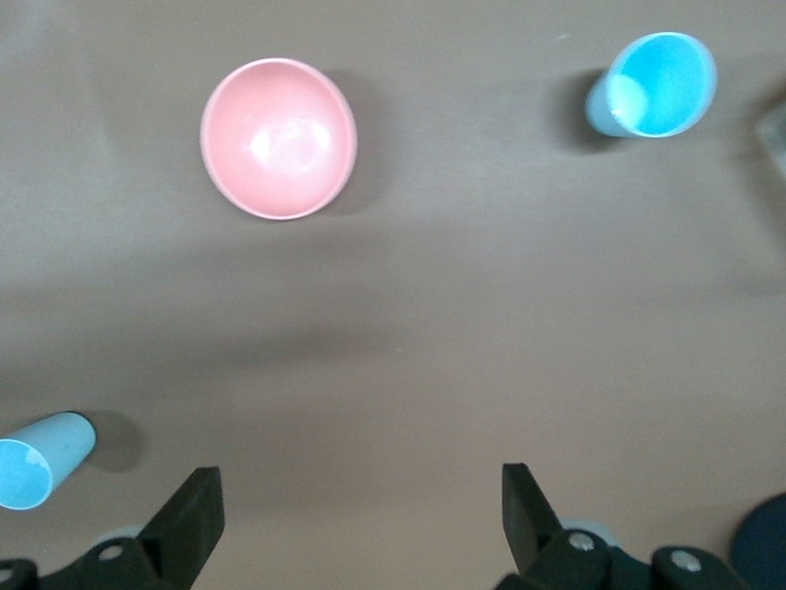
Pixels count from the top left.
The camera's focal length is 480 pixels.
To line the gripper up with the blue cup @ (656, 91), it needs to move 24.6 centimeters right.
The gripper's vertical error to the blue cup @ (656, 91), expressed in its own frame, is 21.2 centimeters up.
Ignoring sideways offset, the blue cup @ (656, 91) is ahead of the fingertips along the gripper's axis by 28.1 centimeters.
